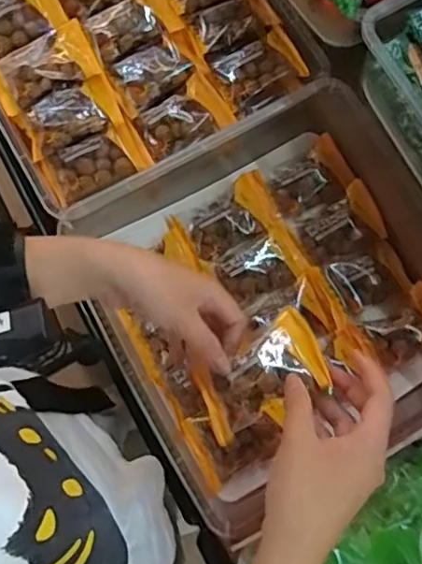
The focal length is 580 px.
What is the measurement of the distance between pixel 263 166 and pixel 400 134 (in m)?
0.14

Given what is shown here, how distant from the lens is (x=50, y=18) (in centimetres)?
55.7

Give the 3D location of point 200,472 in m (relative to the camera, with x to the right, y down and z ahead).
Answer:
(-0.010, 0.163, 0.520)

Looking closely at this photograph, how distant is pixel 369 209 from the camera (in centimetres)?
58.4

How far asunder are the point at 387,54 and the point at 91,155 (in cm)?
27.5

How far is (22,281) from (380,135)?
0.37 metres

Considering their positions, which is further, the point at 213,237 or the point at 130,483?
the point at 213,237

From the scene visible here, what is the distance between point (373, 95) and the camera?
0.53 m

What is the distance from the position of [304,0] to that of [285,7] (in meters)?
0.02

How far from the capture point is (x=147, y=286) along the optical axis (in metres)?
0.40

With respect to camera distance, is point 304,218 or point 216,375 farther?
point 304,218

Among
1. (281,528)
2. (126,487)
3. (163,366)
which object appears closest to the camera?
(281,528)

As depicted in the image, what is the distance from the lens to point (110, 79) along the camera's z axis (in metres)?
0.54

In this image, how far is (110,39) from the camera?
0.55 meters

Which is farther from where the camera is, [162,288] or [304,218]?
[304,218]

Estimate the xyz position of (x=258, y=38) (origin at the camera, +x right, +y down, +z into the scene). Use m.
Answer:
(0.046, -0.240, 0.561)

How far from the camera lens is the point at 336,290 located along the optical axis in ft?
1.85

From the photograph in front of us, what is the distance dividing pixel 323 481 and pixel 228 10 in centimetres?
44.2

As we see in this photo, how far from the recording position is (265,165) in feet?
1.98

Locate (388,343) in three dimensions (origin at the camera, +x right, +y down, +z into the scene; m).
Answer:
(0.166, 0.056, 0.556)

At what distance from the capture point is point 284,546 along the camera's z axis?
0.34 m

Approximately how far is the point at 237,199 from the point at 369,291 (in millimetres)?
154

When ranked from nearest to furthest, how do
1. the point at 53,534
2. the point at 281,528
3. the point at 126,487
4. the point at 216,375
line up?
the point at 53,534, the point at 281,528, the point at 216,375, the point at 126,487
